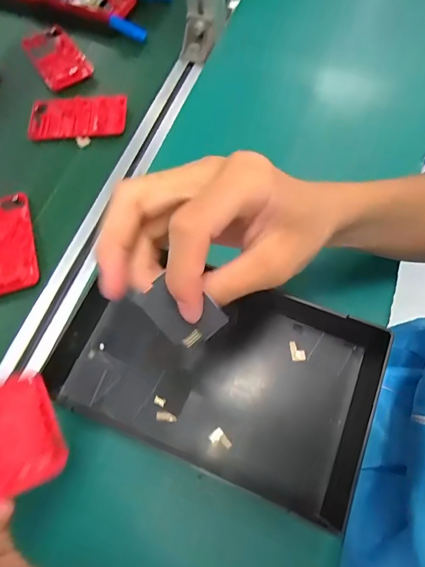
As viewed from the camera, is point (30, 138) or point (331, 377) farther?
point (30, 138)

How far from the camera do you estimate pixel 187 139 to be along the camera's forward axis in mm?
1052

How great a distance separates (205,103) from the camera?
100.8cm

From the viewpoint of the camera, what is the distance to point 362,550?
0.343 m

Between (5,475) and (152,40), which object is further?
(152,40)

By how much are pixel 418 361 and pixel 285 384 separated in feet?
0.542

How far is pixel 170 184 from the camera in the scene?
0.642ft

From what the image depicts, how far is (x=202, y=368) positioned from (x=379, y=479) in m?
0.209

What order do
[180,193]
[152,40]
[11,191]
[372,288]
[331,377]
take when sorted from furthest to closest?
[152,40] → [11,191] → [372,288] → [331,377] → [180,193]

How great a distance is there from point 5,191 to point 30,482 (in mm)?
358

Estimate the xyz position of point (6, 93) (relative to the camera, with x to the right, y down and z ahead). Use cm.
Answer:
(-27.9, -25.6, 50.8)

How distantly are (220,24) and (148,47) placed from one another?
0.105 meters

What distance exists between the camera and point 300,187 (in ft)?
0.754

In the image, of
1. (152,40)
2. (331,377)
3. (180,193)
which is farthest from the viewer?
(152,40)

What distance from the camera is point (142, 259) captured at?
0.682ft

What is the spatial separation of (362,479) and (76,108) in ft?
1.777

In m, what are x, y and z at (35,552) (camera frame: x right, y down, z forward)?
(-0.127, 0.194, 0.261)

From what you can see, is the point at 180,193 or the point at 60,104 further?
the point at 60,104

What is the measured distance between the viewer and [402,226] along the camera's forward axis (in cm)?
29.6

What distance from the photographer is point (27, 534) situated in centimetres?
26.6

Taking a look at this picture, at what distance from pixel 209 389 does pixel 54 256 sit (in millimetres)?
220

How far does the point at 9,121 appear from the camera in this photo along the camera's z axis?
1.625ft

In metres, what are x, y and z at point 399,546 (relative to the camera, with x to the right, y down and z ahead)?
(0.167, 0.236, 0.330)
